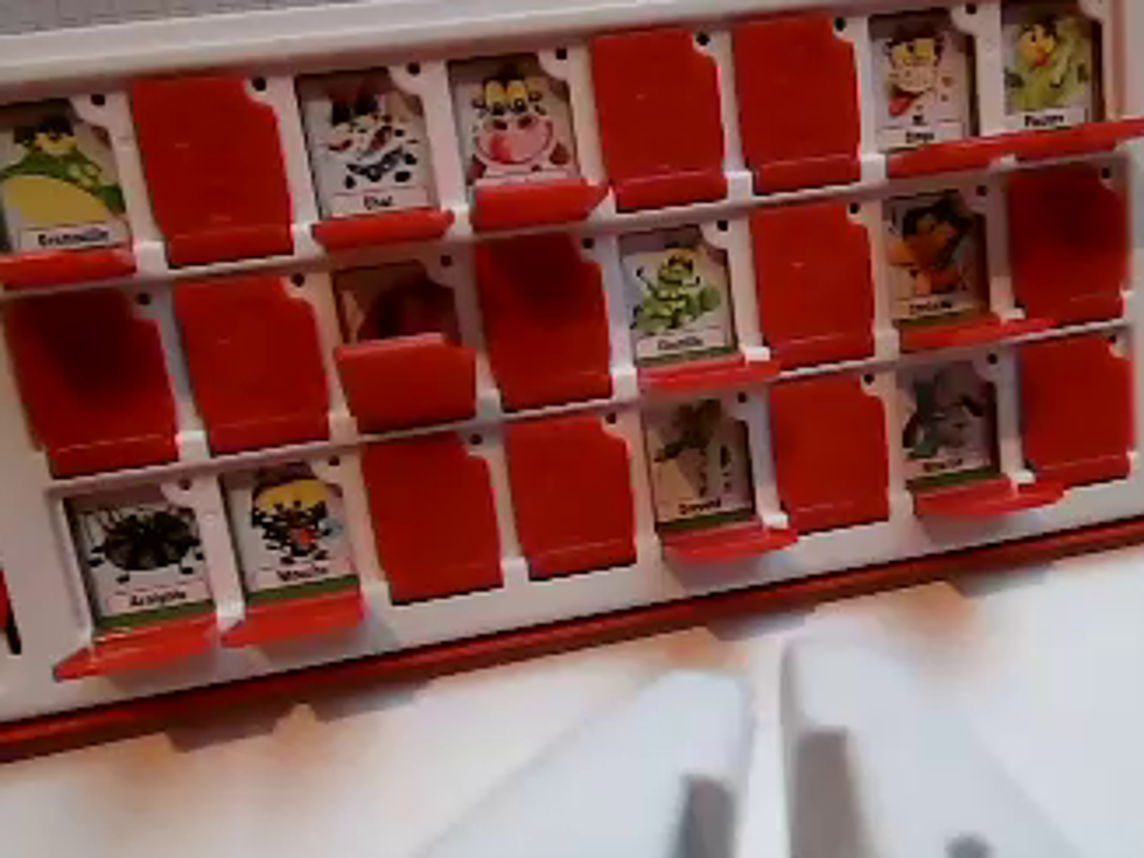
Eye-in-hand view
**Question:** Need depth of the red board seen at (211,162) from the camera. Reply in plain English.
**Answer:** 245 mm from the camera.

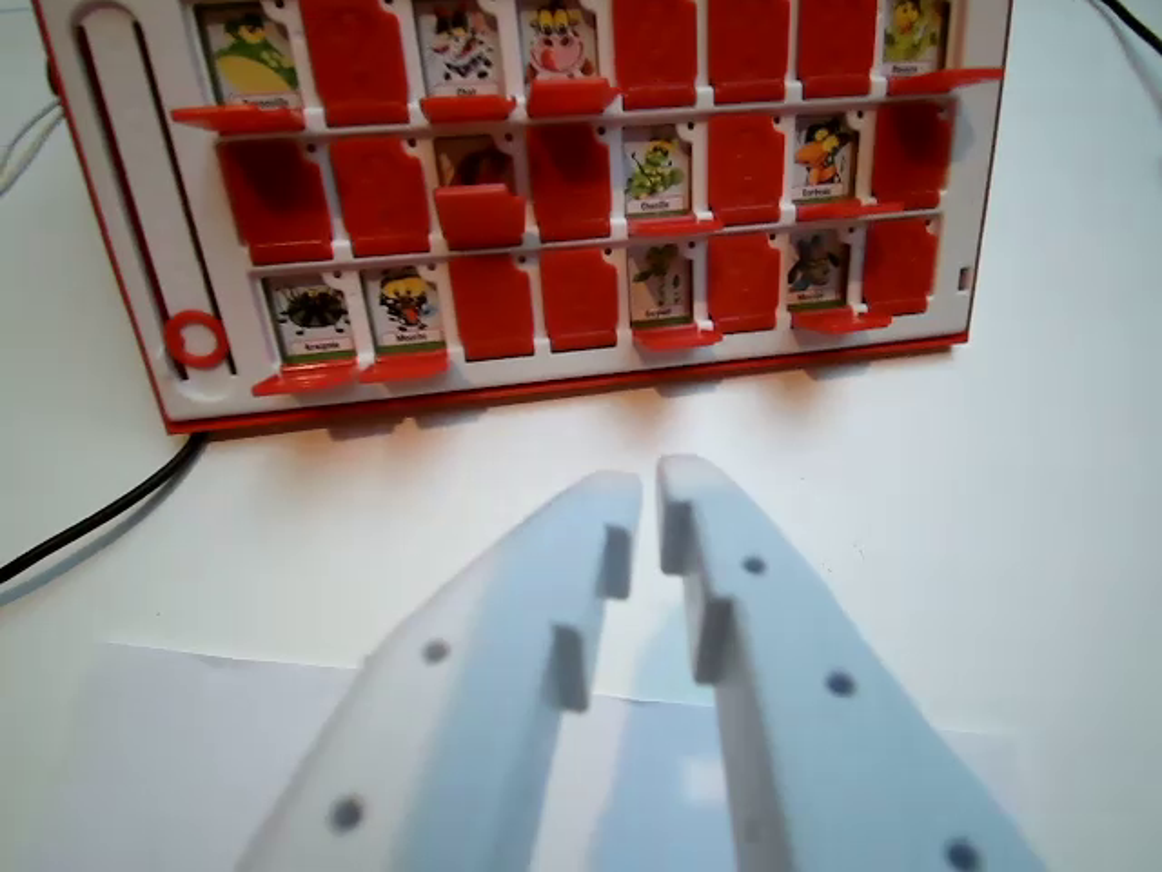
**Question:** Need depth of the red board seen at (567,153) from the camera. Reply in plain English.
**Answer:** 210 mm from the camera.

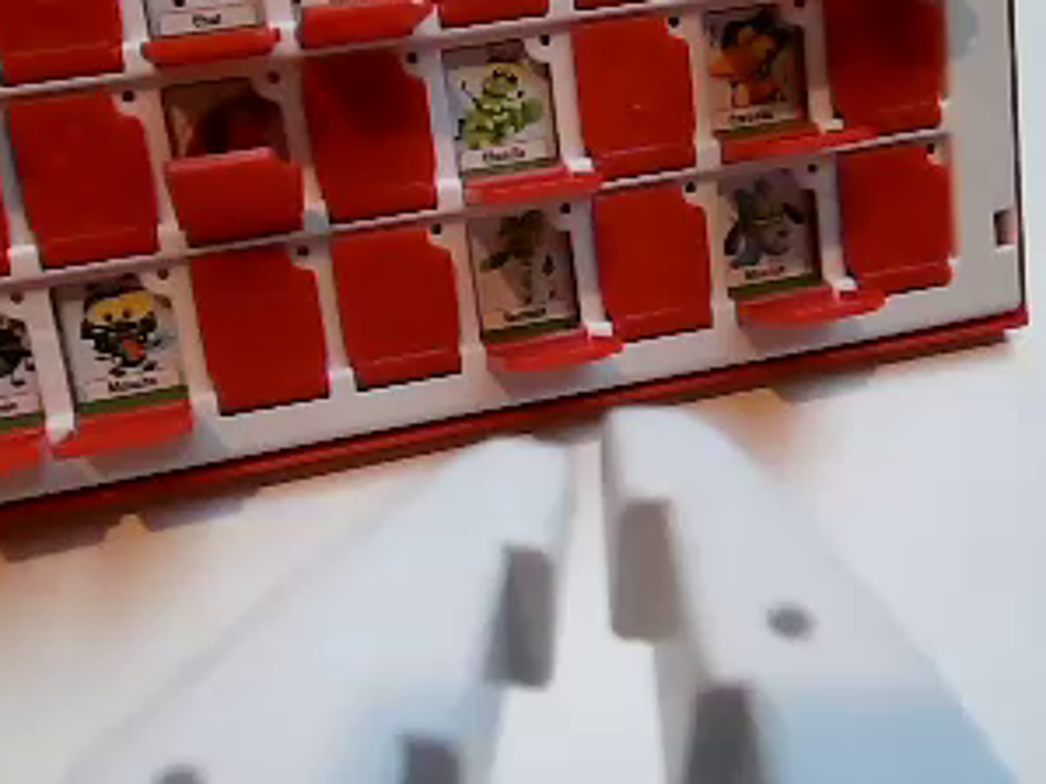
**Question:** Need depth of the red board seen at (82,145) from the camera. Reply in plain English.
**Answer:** 258 mm from the camera.

